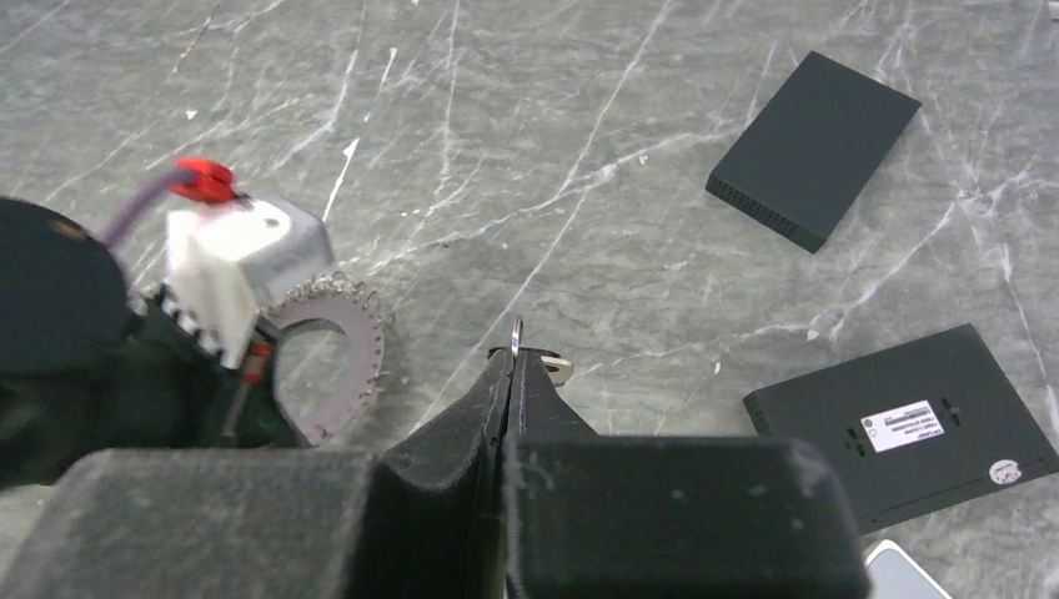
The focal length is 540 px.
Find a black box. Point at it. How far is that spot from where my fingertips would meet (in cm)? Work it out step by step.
Where the fingertips would meet: pixel (518, 365), depth ~ 14.9 cm
Black box: pixel (792, 174), depth ~ 42.0 cm
Forward = object depth - fingertip depth = 42.0 - 14.9 = 27.1 cm
Right of the fingertips ~ 20.3 cm
Down from the fingertips ~ -11.4 cm
Straight-line distance = sqrt(forward**2 + right**2 + down**2) = sqrt(27.1**2 + 20.3**2 + (-11.4)**2) = 35.7 cm
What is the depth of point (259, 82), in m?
0.54
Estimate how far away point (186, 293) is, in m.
0.24
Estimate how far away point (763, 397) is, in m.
0.36
